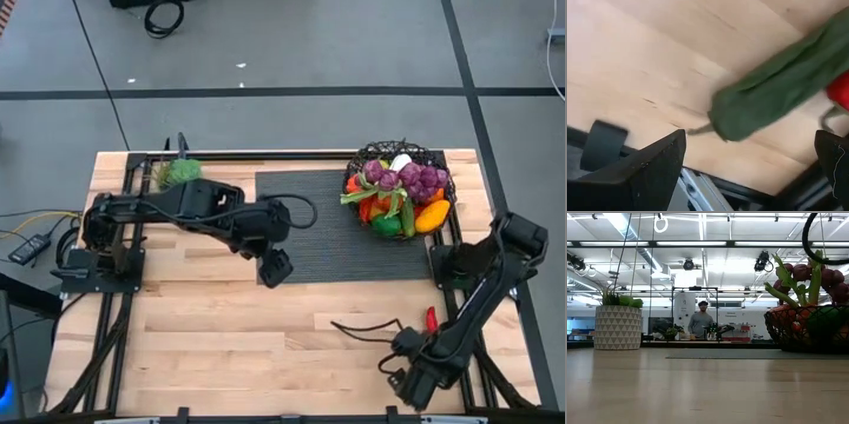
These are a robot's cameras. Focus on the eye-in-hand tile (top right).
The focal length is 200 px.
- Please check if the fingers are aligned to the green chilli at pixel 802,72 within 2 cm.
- No.
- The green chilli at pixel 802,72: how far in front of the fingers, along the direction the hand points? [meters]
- About 0.014 m.
